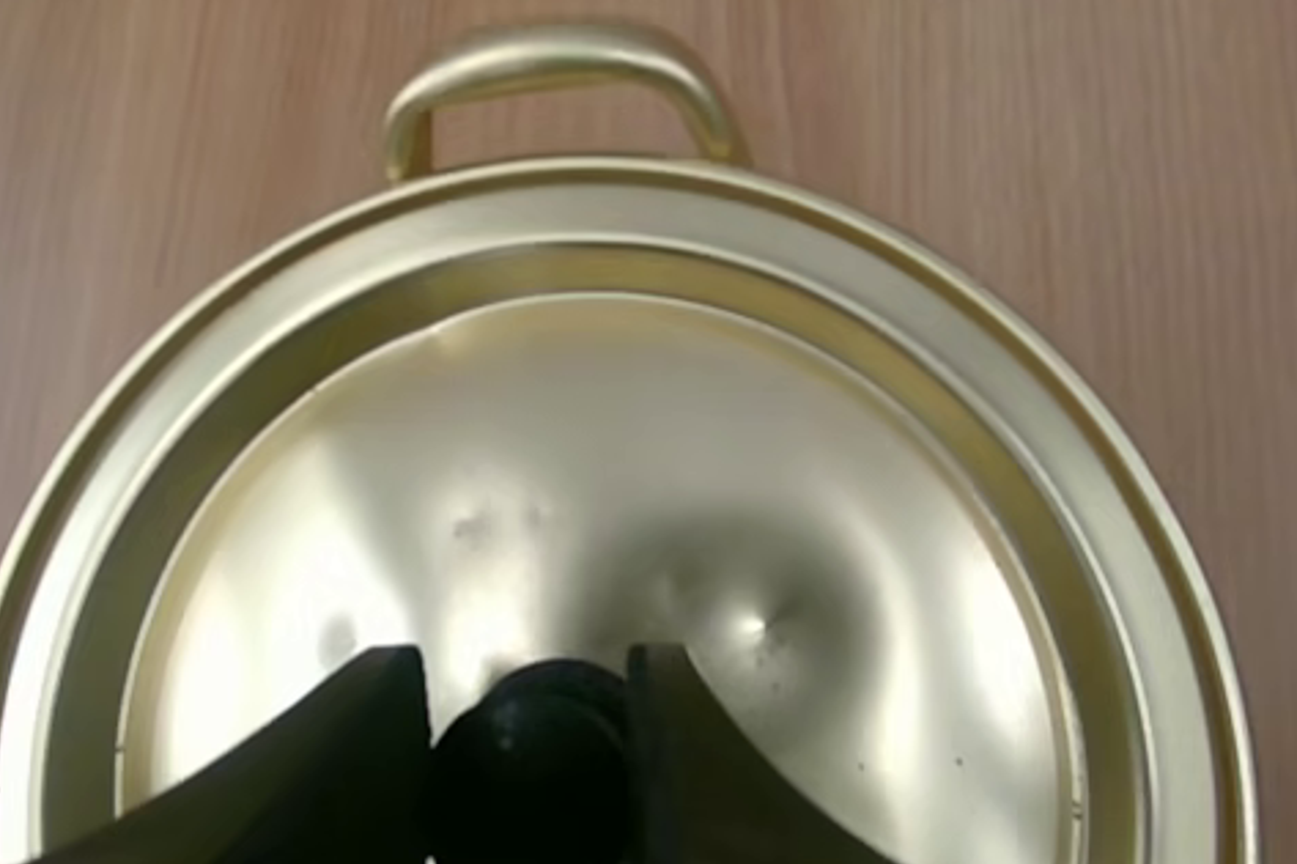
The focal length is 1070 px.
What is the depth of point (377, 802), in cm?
10.3
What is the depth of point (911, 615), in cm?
13.8
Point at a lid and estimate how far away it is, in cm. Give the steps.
Pixel: (541, 407)
Opposite edges: (86, 422), (1207, 597)
Size in pixels = √((1207 - 86)² + (597 - 422)²) = 1135 px
True size ≈ 14.6 cm
Distance from the camera = focal length × true size / size in pixels = 1070 × 14.6 / 1135 = 13.8 cm
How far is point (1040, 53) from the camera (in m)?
0.23
